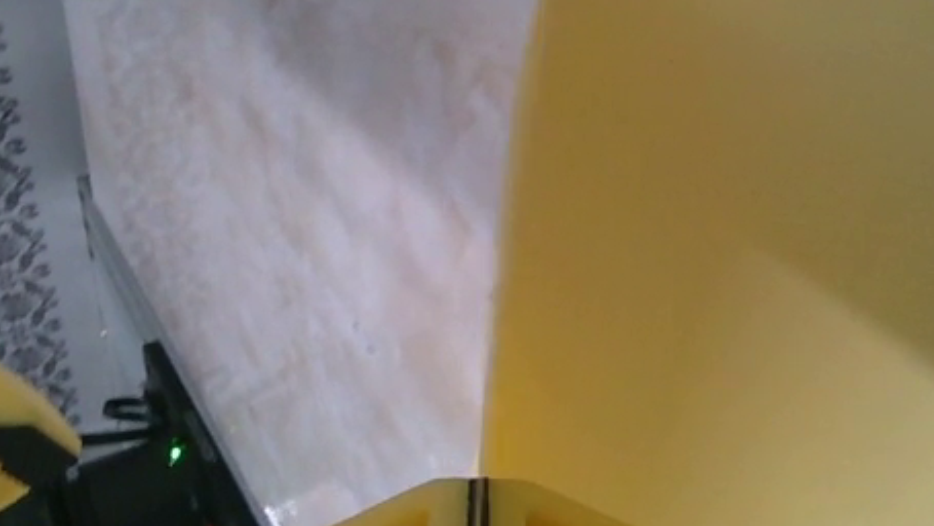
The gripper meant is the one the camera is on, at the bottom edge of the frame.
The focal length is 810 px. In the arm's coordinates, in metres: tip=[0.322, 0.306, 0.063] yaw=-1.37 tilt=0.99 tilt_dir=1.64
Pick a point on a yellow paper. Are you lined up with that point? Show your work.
Yellow paper: pixel (815, 309)
Spot straight below the gripper: (746, 398)
Offset right in the picture ≈ 0.009 m
Offset up in the picture ≈ 0.018 m
Picture right, in the arm's axes = (cos(yaw), sin(yaw)) = (cos(-1.37), sin(-1.37)) = (0.199, -0.980)
Picture up, in the arm's axes = (-sin(yaw), cos(yaw)) = (0.980, 0.199)
Move = offset right × picture right + offset up × picture up = 0.009 × (0.199, -0.980) + 0.018 × (0.980, 0.199) = (0.019, -0.005) m
Goal = tip + move = (0.322, 0.306) + (0.019, -0.005) = (0.341, 0.301) m
Distance to move = √(0.019² + (-0.005)²) = 0.01965 m
Lined up (within 0.02 m)? 0.01965 < 0.02, so yes
